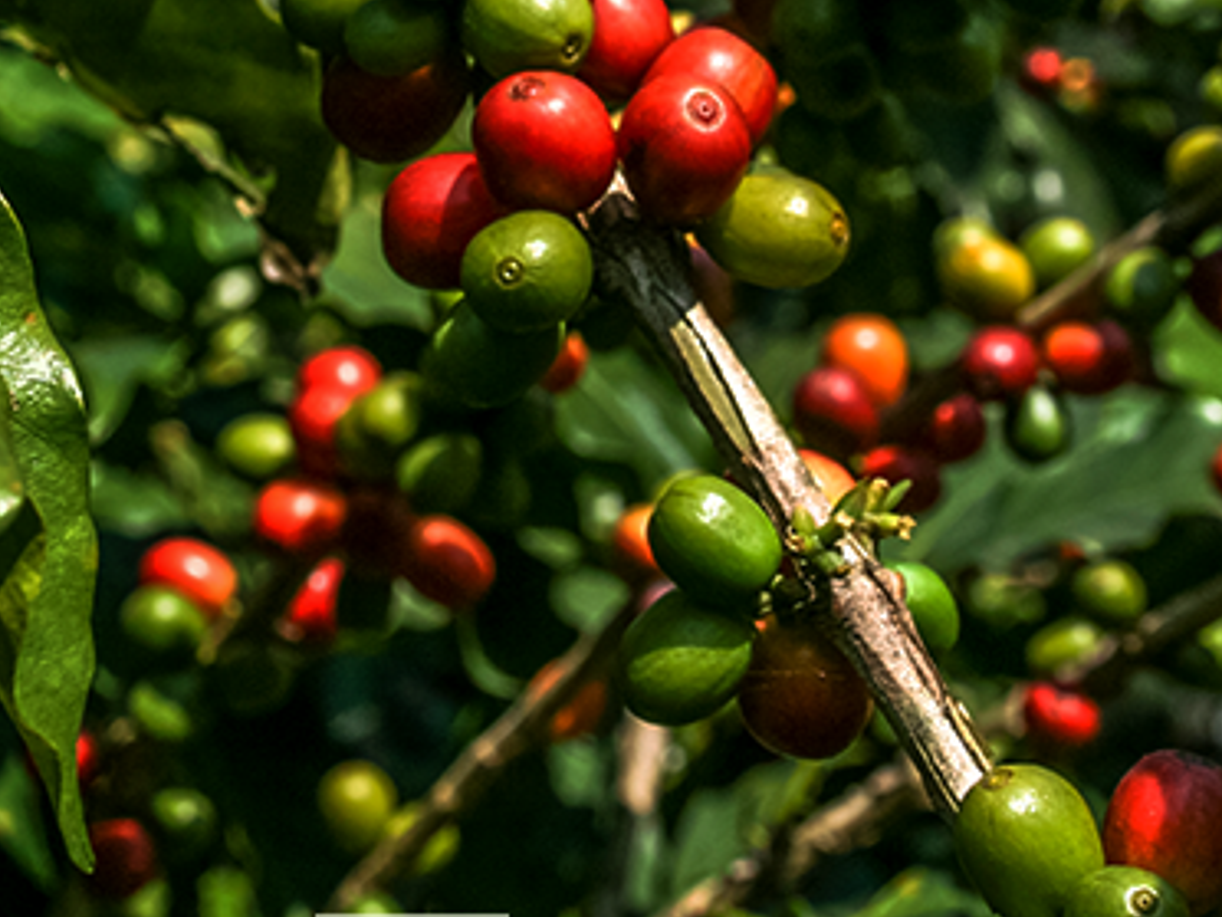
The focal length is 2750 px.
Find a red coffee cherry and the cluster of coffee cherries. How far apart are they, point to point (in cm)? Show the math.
Red coffee cherry: at (1180, 826), depth ≈ 27.9 cm
Cluster of coffee cherries: at (747, 622), depth ≈ 29.3 cm
Difference in the image plane ≈ 4.7 cm
Depth difference = 29.3 - 27.9 = 1.4 cm
Straight-line distance = sqrt(difference in the image plane^2 + depth difference^2) = sqrt(4.7^2 + 1.4^2) = 4.9 cm
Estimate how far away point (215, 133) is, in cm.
38.5
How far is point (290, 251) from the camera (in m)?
0.38
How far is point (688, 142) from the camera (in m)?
0.30
